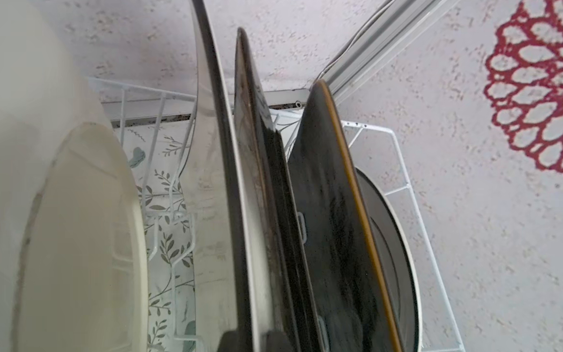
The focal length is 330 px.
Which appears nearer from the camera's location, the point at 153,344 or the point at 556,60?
the point at 153,344

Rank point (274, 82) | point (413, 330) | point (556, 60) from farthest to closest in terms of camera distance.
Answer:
point (274, 82) > point (556, 60) > point (413, 330)

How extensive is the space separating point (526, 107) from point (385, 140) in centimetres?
17.2

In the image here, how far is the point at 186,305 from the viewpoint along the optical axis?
0.970 ft

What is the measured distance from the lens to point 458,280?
1.532 ft

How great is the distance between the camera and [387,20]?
0.436m

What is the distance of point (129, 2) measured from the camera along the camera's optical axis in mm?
260

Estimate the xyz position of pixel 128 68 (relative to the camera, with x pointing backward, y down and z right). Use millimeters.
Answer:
(-329, -107, -162)

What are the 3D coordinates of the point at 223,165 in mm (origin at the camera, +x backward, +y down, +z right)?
(-92, -3, -17)

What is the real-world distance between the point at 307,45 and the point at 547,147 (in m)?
0.290

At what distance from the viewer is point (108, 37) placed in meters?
0.283

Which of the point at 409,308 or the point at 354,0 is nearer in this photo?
the point at 409,308

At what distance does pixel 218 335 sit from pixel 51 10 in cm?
25.4

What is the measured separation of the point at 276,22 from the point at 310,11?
0.138 ft

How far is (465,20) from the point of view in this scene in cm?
39.9

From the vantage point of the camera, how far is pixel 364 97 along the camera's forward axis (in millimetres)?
519

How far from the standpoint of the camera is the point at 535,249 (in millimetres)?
396
